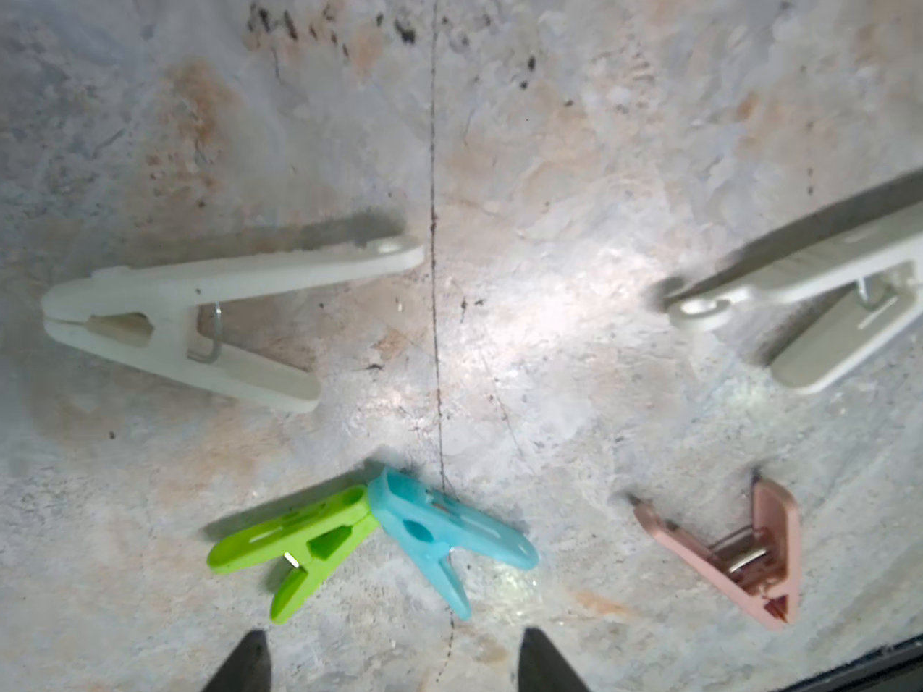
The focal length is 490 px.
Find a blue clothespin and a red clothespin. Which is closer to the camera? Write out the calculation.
Blue clothespin: pixel (433, 525), depth ≈ 13.6 cm
Red clothespin: pixel (752, 565), depth ≈ 16.5 cm
Compare the depths: 13.6 < 16.5
Closer to the camera: blue clothespin
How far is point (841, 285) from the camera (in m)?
0.117
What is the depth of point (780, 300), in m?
0.116
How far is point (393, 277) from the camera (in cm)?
11.7
